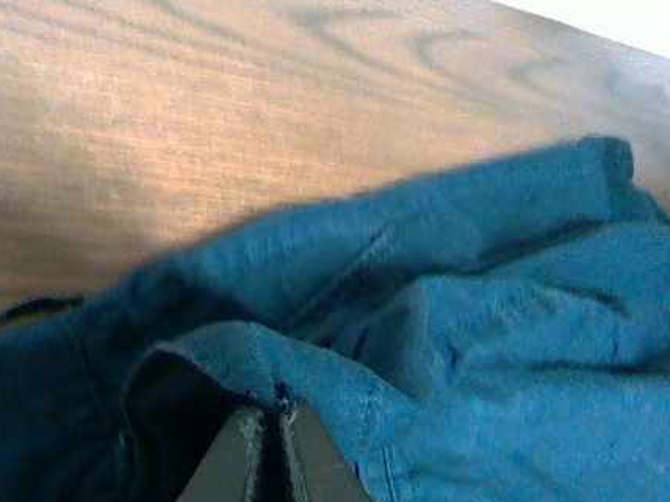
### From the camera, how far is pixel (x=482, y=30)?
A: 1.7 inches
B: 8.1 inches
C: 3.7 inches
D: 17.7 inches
D

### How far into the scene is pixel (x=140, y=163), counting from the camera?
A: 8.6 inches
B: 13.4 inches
A

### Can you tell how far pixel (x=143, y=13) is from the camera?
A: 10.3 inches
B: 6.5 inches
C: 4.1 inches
A

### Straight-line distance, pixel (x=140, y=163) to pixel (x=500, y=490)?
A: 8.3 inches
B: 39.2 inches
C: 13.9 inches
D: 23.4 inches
A

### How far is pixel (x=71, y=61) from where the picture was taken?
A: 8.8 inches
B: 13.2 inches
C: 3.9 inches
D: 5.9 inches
A

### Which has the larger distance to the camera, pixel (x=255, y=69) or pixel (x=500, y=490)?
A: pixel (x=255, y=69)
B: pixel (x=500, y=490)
A

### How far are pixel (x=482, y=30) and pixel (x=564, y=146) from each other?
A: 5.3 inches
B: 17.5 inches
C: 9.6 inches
A

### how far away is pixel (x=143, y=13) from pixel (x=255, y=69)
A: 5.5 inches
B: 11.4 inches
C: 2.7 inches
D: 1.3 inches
C

